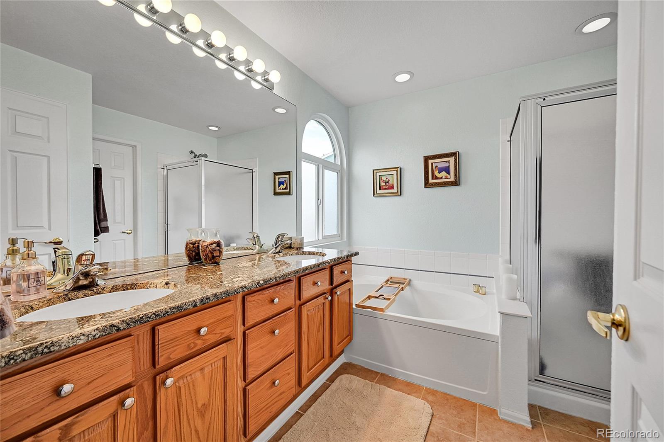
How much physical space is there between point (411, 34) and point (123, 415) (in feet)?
8.33

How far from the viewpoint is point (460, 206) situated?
278cm

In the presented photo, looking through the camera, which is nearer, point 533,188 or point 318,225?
point 533,188

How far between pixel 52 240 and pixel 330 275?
53.2 inches

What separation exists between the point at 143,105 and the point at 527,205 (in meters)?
2.24

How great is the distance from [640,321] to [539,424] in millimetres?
1647

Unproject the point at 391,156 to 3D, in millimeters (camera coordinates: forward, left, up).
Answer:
(3127, -671, 722)

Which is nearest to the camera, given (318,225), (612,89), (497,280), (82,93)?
(82,93)

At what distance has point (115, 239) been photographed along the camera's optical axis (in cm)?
124

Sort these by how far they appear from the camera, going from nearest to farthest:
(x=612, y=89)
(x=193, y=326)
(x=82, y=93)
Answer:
(x=193, y=326), (x=82, y=93), (x=612, y=89)

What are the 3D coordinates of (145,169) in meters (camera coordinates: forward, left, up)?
(1.33, 0.88, 0.25)

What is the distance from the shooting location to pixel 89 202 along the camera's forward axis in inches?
45.1

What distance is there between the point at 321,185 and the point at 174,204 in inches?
70.3

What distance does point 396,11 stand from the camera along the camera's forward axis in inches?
71.1

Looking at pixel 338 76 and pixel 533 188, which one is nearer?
pixel 533 188

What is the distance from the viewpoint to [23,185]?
0.96 m

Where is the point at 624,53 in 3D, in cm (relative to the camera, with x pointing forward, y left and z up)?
(55, -57, 33)

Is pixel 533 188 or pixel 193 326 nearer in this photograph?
pixel 193 326

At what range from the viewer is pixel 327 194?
3.24 metres

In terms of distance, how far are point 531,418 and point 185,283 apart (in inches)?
80.6

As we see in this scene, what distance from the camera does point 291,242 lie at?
232cm

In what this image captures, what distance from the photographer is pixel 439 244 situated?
9.49 feet

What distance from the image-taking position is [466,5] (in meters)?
1.75
